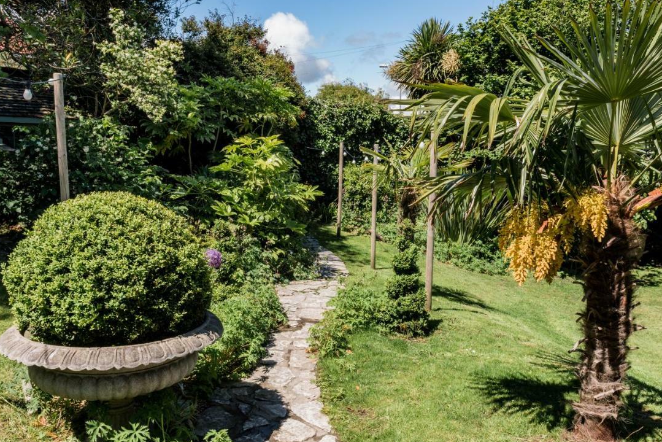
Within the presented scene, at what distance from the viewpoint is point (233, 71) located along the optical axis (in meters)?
13.4

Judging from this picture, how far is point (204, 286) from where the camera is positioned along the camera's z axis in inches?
135

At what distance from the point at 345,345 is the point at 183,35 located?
12.3 meters

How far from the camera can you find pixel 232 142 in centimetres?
1127

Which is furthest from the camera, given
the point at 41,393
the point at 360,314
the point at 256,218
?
the point at 256,218

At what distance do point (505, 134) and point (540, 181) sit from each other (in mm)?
514

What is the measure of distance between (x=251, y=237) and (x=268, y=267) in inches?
25.9

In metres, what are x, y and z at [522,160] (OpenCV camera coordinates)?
(1.36, -0.43, 3.25)

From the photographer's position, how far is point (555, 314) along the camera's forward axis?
9335mm

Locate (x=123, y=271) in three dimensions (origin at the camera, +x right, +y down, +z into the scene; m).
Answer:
(-1.35, 0.33, 3.01)

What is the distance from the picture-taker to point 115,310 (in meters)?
2.95

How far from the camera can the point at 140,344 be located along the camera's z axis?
297cm

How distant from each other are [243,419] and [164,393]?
96 centimetres

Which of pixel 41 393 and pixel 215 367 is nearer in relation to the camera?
pixel 41 393

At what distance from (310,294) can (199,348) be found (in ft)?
16.0

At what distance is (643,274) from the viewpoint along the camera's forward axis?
1277 cm

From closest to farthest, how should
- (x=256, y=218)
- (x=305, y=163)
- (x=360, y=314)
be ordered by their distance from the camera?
(x=360, y=314) < (x=256, y=218) < (x=305, y=163)

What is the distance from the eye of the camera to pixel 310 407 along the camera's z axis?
4.27 meters

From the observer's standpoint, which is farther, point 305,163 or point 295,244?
point 305,163

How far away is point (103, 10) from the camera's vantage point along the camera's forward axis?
11031mm

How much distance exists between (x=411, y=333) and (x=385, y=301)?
25.8 inches

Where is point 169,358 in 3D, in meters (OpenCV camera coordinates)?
(-1.02, 0.86, 2.94)

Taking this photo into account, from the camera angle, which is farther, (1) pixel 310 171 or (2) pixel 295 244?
(1) pixel 310 171
